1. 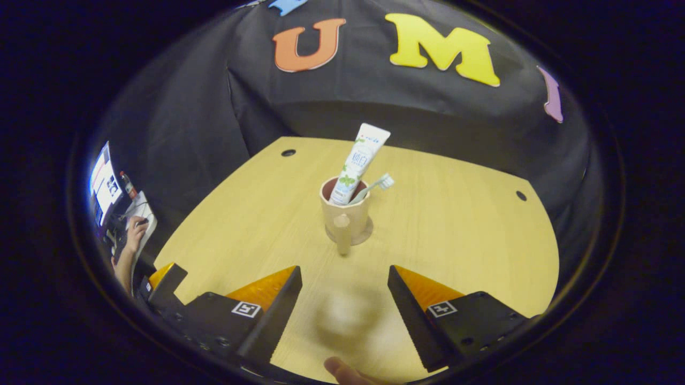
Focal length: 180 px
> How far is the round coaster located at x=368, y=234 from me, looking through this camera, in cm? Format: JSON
{"value_cm": 30.5}
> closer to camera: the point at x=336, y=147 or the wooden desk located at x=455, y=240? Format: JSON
{"value": "wooden desk located at x=455, y=240"}
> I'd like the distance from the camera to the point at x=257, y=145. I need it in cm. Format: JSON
{"value_cm": 67.0}
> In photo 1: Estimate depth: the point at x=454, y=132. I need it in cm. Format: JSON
{"value_cm": 38.9}
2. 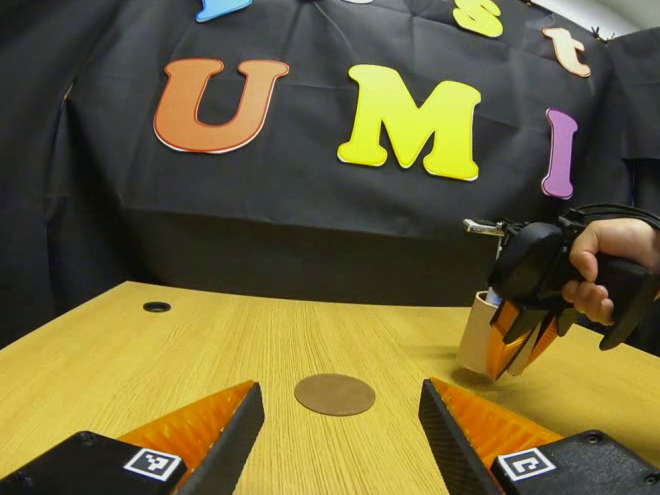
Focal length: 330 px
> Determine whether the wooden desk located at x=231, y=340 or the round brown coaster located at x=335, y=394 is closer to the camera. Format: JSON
{"value": "round brown coaster"}
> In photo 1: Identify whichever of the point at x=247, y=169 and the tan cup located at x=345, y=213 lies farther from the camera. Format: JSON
{"value": "point at x=247, y=169"}
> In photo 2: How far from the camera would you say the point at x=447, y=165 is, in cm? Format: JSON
{"value_cm": 71.2}
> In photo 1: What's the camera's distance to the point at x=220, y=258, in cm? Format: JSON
{"value_cm": 26.2}
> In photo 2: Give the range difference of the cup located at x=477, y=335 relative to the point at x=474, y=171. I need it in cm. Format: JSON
{"value_cm": -36.4}
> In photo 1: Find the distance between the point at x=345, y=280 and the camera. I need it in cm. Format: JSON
{"value_cm": 24.2}
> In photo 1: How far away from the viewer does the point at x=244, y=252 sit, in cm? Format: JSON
{"value_cm": 28.0}
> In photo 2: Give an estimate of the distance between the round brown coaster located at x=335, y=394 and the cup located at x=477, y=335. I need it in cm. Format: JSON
{"value_cm": 19.2}
